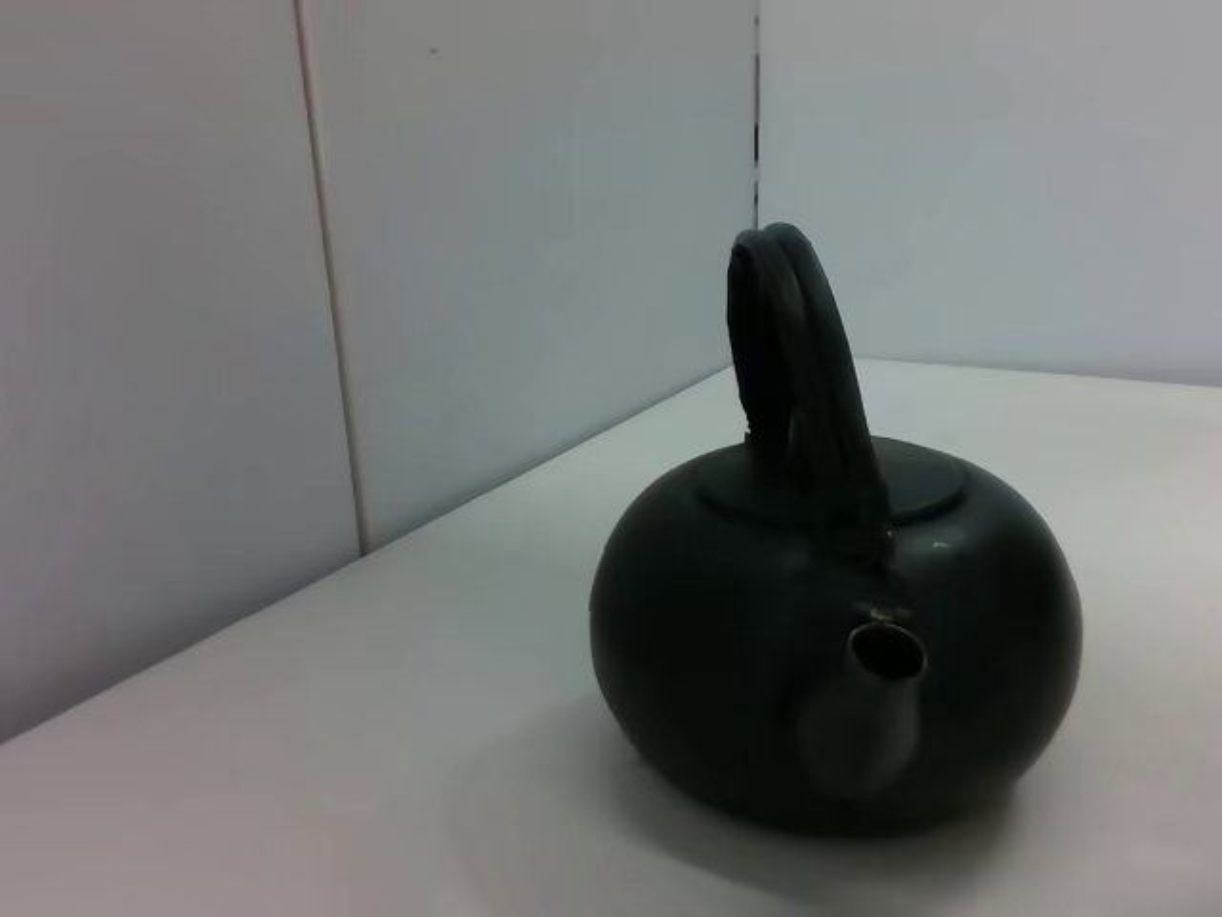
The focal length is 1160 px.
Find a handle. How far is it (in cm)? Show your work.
Location: (799, 392)
Endpoints: (756, 230), (834, 532)
Span in the image = sqrt((834 - 756)^2 + (532 - 230)^2) = 312 px
Actual span ≈ 7.8 cm
Depth = focal length * actual span / span in the image = 1160 * 7.8 / 312 = 29.0 cm
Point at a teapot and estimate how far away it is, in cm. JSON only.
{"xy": [837, 616], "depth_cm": 26.8}
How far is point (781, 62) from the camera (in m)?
0.746
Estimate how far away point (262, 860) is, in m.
0.314
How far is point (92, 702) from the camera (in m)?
0.402
